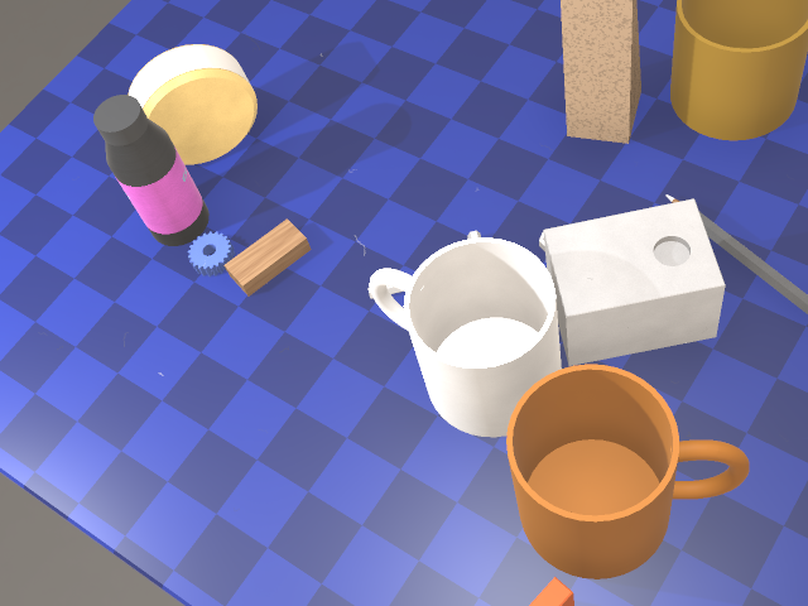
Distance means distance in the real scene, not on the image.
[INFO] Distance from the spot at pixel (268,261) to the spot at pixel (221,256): 4 centimetres
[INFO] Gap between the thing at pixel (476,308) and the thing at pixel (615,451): 2 centimetres
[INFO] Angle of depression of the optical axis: 57°
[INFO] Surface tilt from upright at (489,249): 1°
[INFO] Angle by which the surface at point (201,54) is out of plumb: 62°
